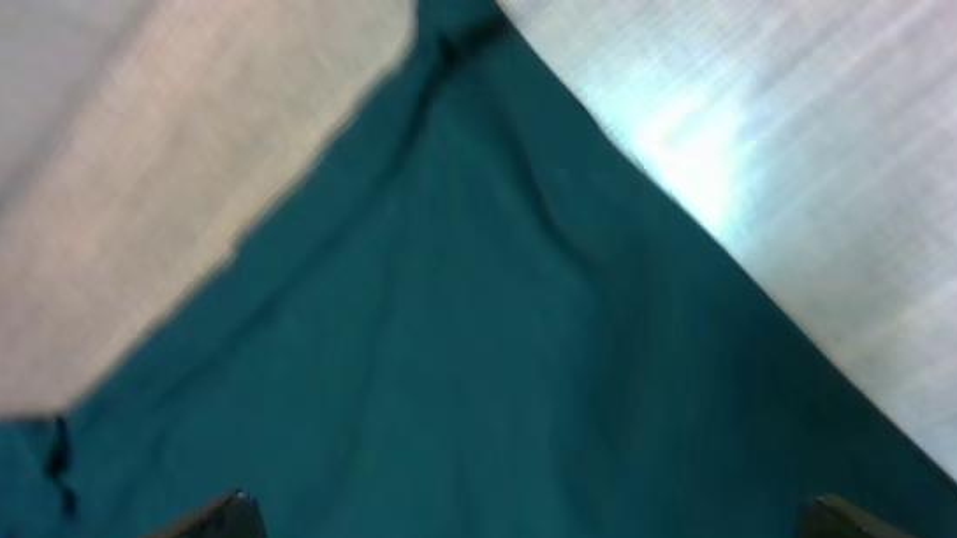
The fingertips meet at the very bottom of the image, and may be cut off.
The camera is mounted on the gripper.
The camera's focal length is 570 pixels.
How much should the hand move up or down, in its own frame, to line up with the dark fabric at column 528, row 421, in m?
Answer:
Down: 0.092m.
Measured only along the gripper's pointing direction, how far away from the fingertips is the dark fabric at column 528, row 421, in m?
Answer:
~0.160m.
